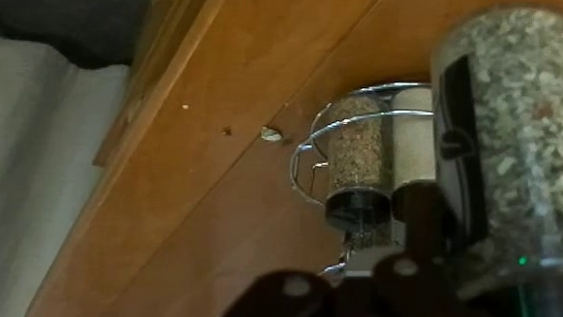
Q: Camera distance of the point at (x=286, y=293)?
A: It's about 11.8 cm away.
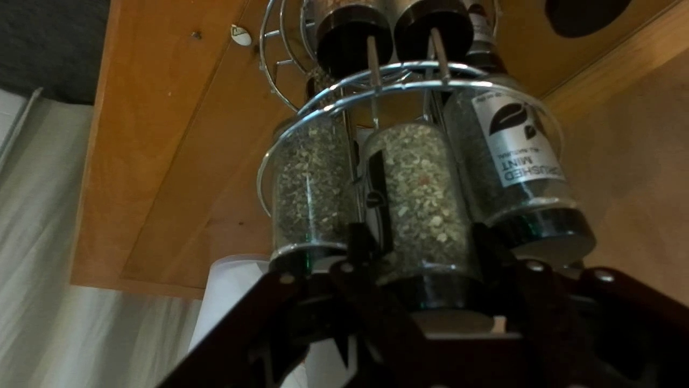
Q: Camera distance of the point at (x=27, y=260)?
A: It's about 101.2 cm away.
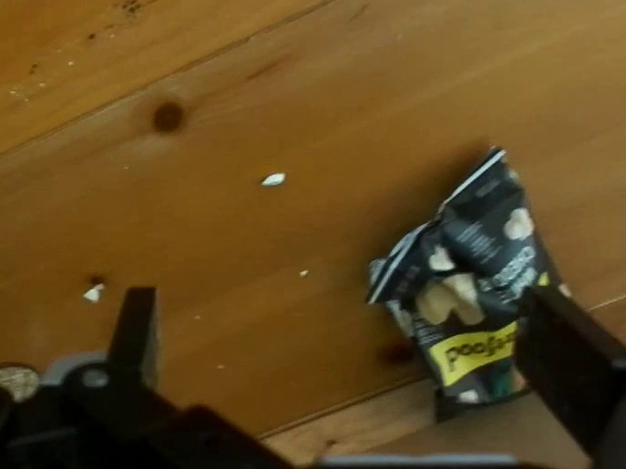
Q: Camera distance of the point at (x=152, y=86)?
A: It's about 34.8 cm away.
